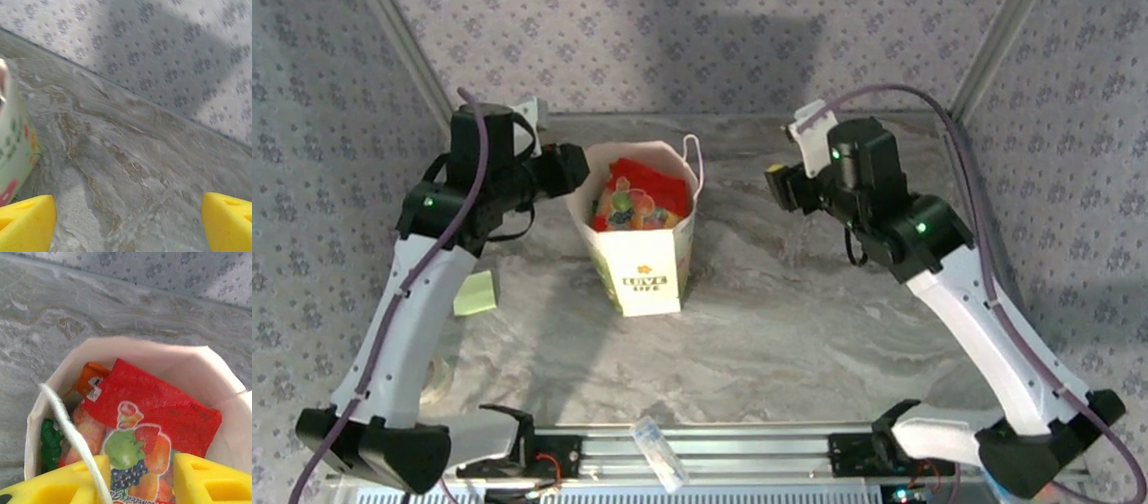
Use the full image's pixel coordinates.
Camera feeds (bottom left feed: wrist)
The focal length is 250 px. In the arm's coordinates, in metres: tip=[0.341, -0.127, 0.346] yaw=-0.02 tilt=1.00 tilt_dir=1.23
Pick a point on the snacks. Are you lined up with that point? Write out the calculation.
Snacks: at (146, 418)
Going straight down, the gripper lands at: (39, 492)
Error right in the picture ≈ 0.060 m
Error up in the picture ≈ 0.057 m
Picture right, in the arm's axes = (cos(yaw), sin(yaw)) = (cos(-0.02), sin(-0.02)) = (1.000, -0.020)
Picture up, in the arm's axes = (-sin(yaw), cos(yaw)) = (0.020, 1.000)
Move = error right × picture right + error up × picture up = 0.060 × (1.000, -0.020) + 0.057 × (0.020, 1.000) = (0.061, 0.056) m
Target = tip + move = (0.341, -0.127) + (0.061, 0.056) = (0.402, -0.071) m
Length of the move = √(0.061² + 0.056²) = 0.083 m
Lined up (within 0.02 m)? 0.083 ≥ 0.02, so no
